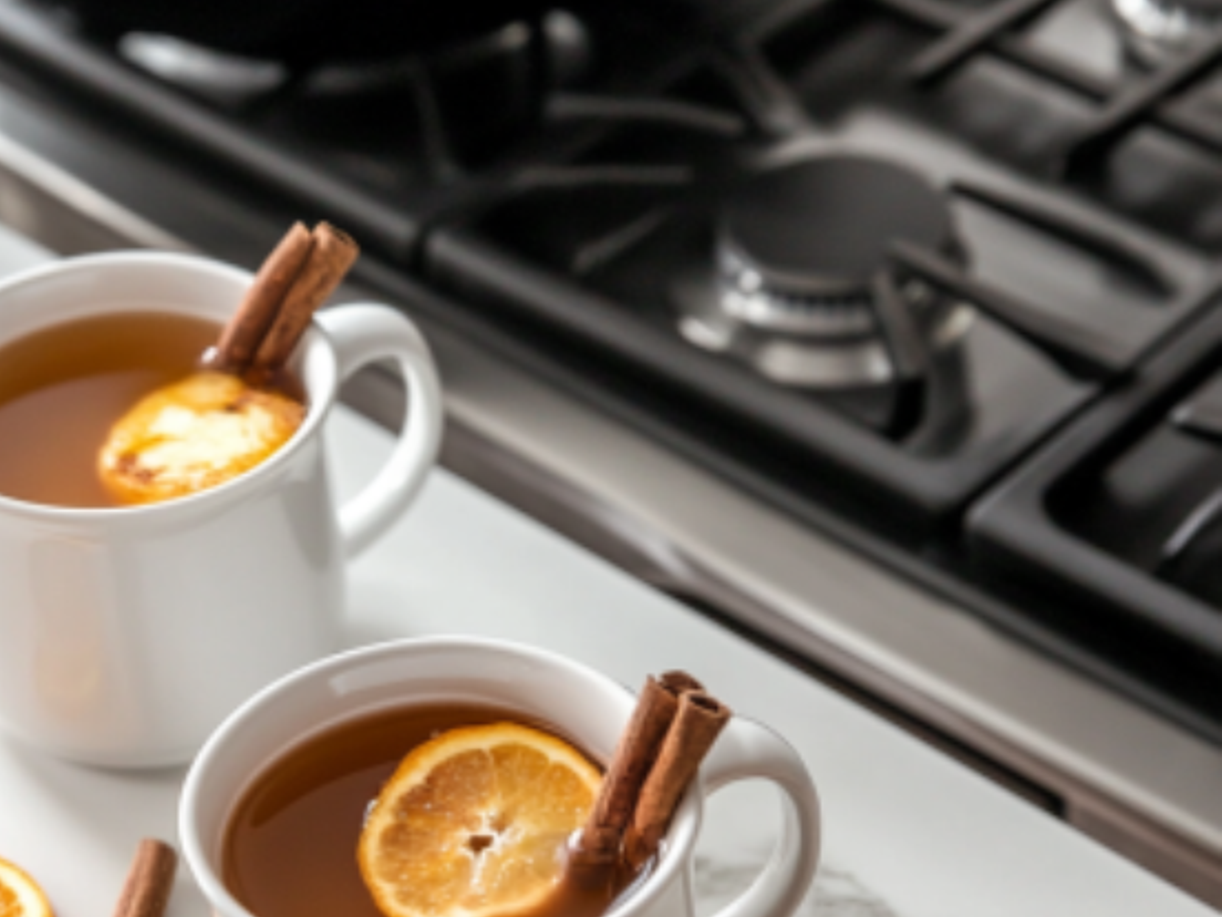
1. i need the depth for the gas burner cap @ (824, 271)
(in centimeters)
77.2 centimetres
2. Range to the cinnamon stick in mug @ (674, 769) in centimeters?
59.9 centimetres
3. which is nearer, the spot at pixel (326, 864) or the spot at pixel (813, 189)
The spot at pixel (326, 864)
